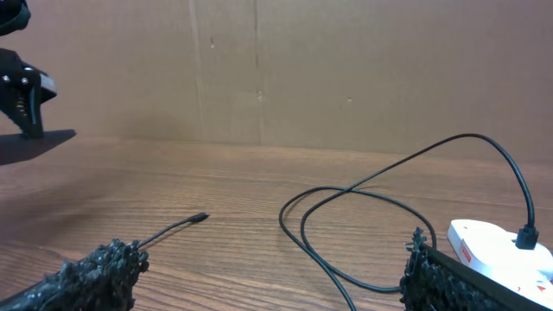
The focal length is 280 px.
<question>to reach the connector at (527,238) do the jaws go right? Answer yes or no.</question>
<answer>Yes</answer>
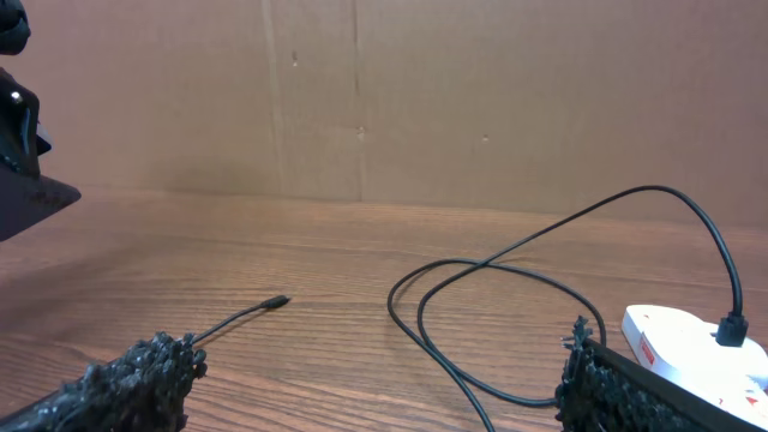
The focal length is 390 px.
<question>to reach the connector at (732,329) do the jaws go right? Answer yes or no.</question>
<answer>Yes</answer>
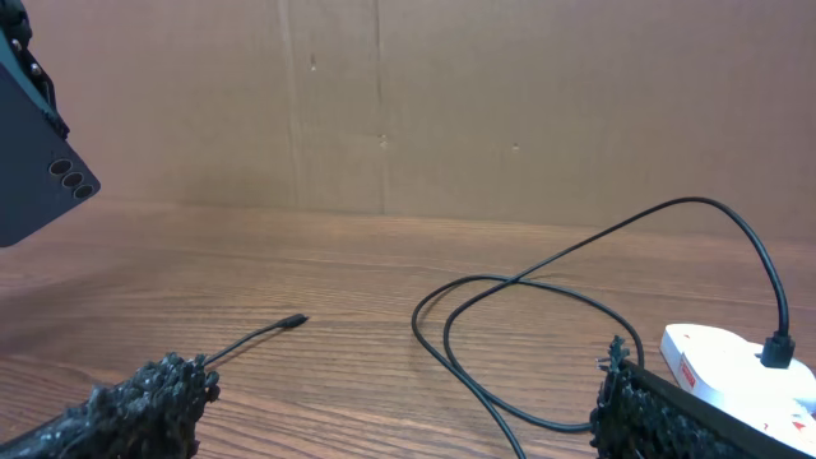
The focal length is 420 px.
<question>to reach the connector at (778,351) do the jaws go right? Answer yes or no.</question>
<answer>Yes</answer>
